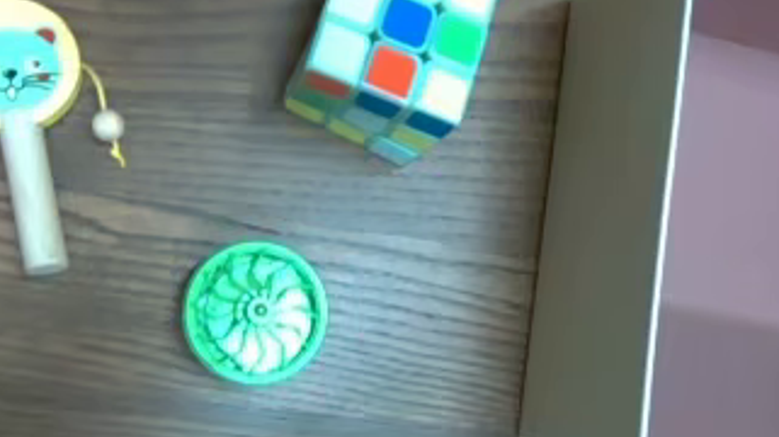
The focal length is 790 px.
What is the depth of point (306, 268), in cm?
28.5
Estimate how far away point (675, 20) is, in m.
0.25
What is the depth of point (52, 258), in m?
0.27
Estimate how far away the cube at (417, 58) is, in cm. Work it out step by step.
Physical size ≈ 5.5 cm
Edges: (321, 20), (474, 81)
Size in pixels = √((474 - 321)² + (81 - 20)²) = 165 px
Depth = focal length · physical size / size in pixels = 790 · 5.5 / 165 = 26.3 cm
